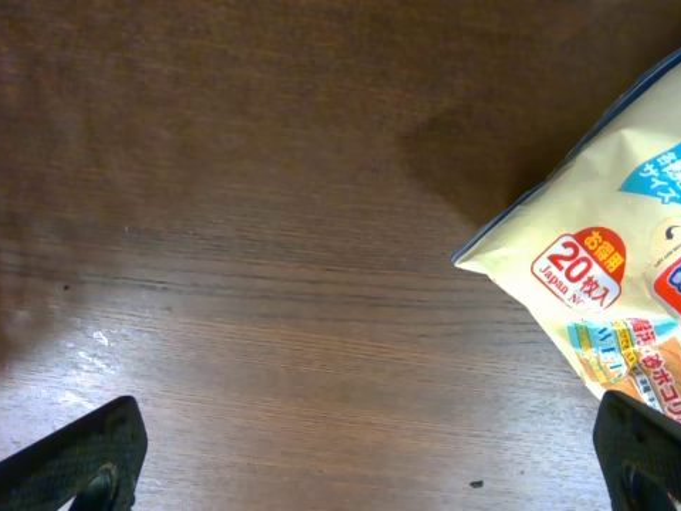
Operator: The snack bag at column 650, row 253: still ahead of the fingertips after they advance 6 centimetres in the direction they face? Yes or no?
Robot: yes
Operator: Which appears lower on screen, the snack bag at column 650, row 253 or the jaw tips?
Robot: the jaw tips
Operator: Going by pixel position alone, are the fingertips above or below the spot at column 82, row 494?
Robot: above
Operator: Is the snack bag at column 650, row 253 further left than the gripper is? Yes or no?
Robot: no
